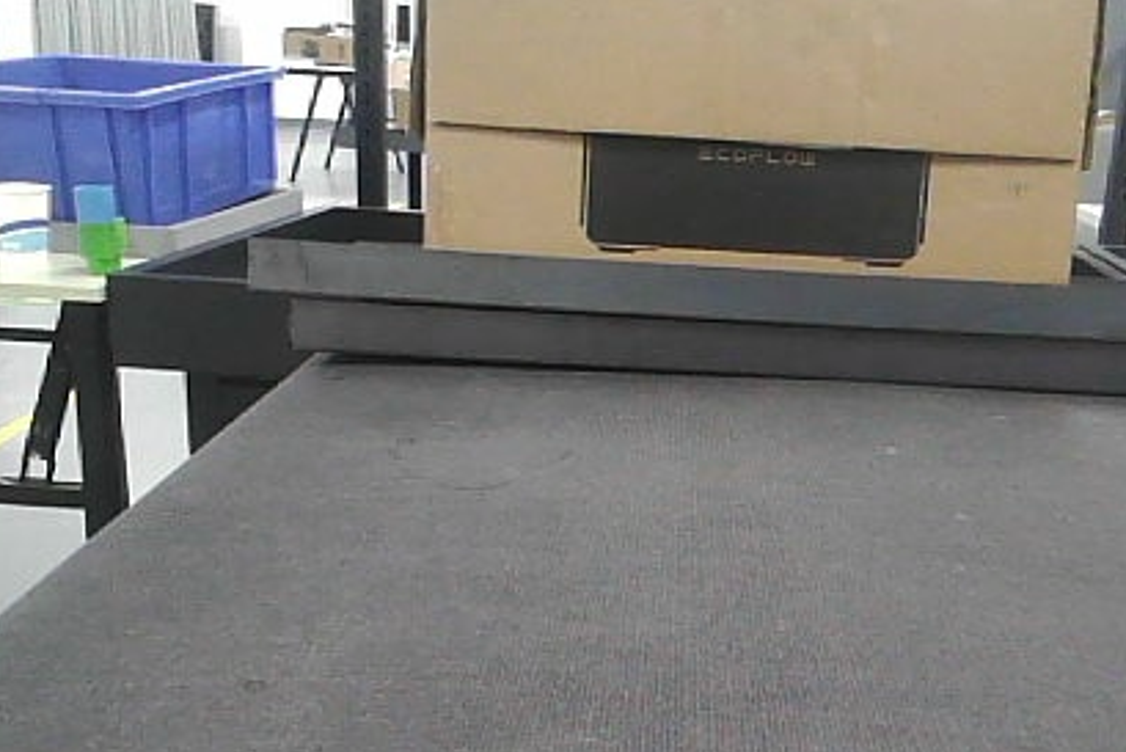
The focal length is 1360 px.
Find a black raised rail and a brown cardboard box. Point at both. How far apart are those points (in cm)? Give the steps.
Black raised rail: at (918, 331), depth ≈ 94.9 cm
Brown cardboard box: at (755, 111), depth ≈ 92.6 cm
Gap across the image ≈ 18.7 cm
Depth gap = 94.9 - 92.6 = 2.3 cm
Total distance = √(gap across the image² + depth gap²) = √(18.7² + 2.3²) = 18.8 cm
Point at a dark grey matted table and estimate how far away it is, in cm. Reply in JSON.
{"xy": [1055, 604], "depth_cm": 60.1}
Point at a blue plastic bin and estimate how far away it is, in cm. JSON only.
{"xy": [75, 133], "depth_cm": 141.1}
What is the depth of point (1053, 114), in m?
0.926
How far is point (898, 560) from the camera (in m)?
0.645
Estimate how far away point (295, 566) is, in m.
0.606
